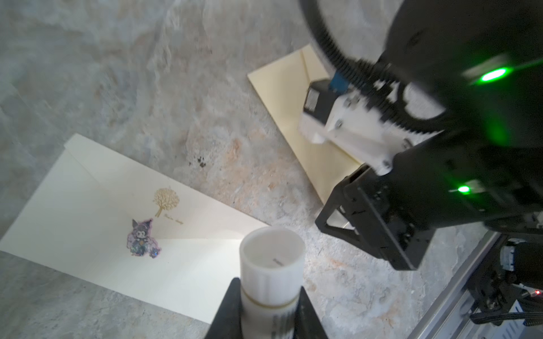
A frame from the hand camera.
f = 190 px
**Need to know the nearer one: the cream-white envelope near [102, 219] or the spot at pixel [320, 234].**
cream-white envelope near [102, 219]

**Need depth of the pale yellow envelope-like paper near [282, 97] from the camera. [mm]**
248

**distance from the spot at pixel [102, 169] to the pale yellow envelope-like paper near [282, 97] (mm)?**
215

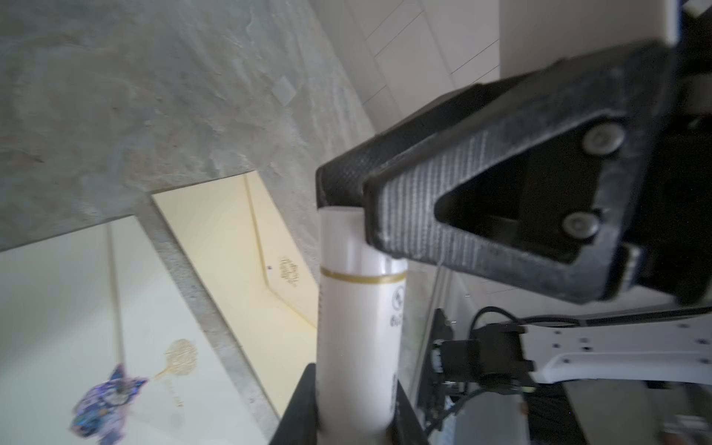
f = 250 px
**Need to know the nearer one: the spot at pixel [379, 40] or the spot at pixel [69, 201].**
spot at pixel [69, 201]

**Need depth of the spot at pixel [297, 334] from the camera. [mm]**
265

**distance from the tube near [358, 327] to the spot at pixel [69, 201] (mm)?**
221

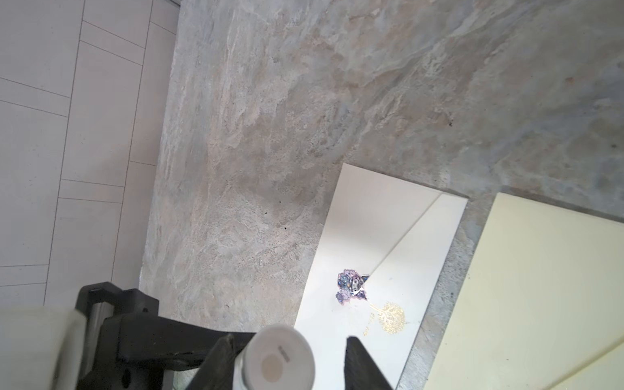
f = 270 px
**Need to know the nearer one: the spot at pixel [88, 254] or the gold tree near [392, 315].**
gold tree near [392, 315]

**Need depth of the spot at pixel [203, 141] from the camera. [mm]**
469

**distance from the spot at pixel [331, 293] to the gold tree near [392, 315] (mm)?**
61

